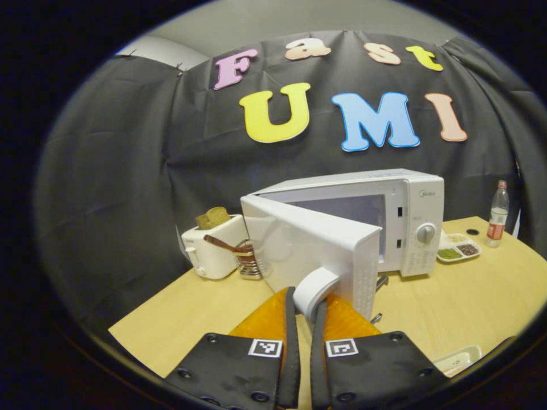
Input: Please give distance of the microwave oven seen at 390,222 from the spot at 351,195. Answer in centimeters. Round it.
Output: 11 cm
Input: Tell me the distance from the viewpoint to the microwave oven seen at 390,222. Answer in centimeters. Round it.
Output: 34 cm
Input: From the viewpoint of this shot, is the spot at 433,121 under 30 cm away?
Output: no
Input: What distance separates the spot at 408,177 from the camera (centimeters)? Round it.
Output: 29 cm
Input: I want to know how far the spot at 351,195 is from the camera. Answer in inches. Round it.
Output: 14 in
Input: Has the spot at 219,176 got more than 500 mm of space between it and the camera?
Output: yes
